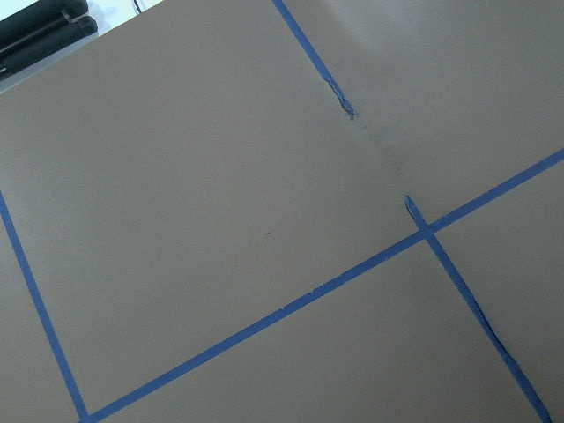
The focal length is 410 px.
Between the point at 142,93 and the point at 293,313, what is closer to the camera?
the point at 293,313

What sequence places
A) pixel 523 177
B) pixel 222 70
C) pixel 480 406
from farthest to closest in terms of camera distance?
pixel 222 70, pixel 523 177, pixel 480 406

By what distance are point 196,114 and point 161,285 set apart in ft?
0.66

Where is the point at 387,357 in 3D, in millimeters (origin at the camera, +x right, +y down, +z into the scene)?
(103, 141, 404)

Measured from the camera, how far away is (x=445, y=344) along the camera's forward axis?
15.75 inches

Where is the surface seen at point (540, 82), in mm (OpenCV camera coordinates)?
(276, -141, 437)

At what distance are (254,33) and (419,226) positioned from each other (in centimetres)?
29.6

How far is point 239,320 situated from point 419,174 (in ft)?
0.80

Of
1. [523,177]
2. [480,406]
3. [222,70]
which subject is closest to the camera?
[480,406]

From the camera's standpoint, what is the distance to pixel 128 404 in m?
0.42

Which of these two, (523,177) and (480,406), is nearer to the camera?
(480,406)

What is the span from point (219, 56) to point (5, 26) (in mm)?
351

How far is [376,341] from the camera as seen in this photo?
1.338 feet

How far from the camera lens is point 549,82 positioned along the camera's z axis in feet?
1.43

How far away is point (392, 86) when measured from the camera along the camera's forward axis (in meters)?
0.46

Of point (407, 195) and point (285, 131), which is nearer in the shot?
point (407, 195)

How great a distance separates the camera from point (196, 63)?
49.0 centimetres

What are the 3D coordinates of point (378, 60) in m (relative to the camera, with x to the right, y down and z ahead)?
(0.109, -0.174, 0.464)

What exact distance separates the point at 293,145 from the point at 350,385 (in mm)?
256

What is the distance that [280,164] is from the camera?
45.4 centimetres

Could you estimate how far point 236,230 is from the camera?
0.45 m

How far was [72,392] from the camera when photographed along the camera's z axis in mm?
433

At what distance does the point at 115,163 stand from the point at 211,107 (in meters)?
0.13
